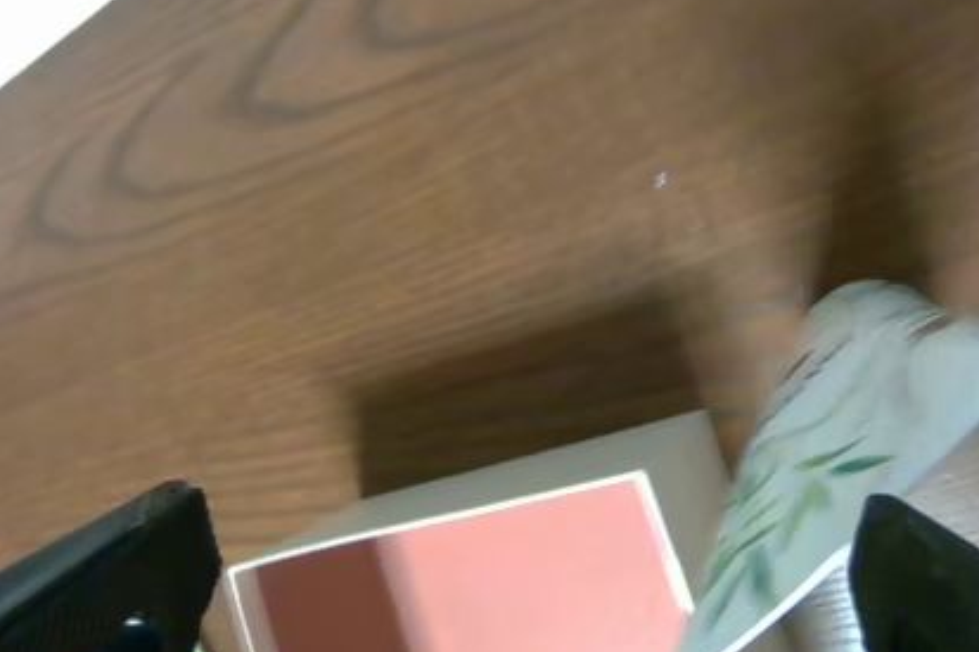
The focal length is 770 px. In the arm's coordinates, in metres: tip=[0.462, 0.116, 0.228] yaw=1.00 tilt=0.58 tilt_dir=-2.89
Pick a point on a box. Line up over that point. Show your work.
Box: pixel (494, 584)
Where the gripper would land: (781, 338)
Error right in the image ≈ -0.129 m
Error up in the image ≈ -0.126 m
Image right, in the arm's axes = (cos(yaw), sin(yaw)) = (cos(1.00), sin(1.00)) = (0.540, 0.841)
Image up, in the arm's axes = (-sin(yaw), cos(yaw)) = (-0.841, 0.540)
Move = error right × image right + error up × image up = -0.129 × (0.540, 0.841) + (-0.126) × (-0.841, 0.540) = (0.036, -0.177) m
Goal = tip + move = (0.462, 0.116) + (0.036, -0.177) = (0.498, -0.061) m
Distance to move = √(0.036² + (-0.177)²) = 0.181 m
Lined up before the move (within 0.02 m)? 0.181 ≥ 0.02, so no
